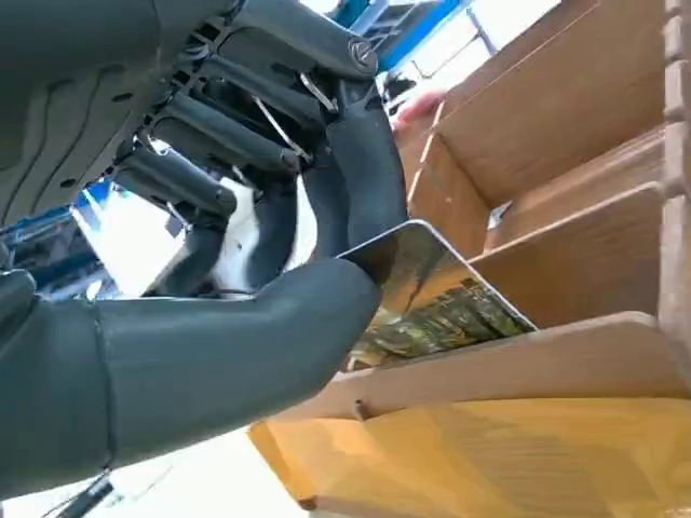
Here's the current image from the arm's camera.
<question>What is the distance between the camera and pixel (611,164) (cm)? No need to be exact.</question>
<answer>Approximately 22 centimetres.</answer>
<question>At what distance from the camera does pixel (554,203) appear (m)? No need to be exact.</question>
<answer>0.23 metres or so.</answer>
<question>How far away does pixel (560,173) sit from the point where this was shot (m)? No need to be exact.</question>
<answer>That's 0.24 metres.</answer>
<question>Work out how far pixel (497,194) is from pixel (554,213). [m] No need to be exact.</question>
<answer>About 0.04 metres apart.</answer>
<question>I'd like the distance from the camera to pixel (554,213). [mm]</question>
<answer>That's 226 millimetres.</answer>
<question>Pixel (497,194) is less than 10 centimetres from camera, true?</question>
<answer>no</answer>
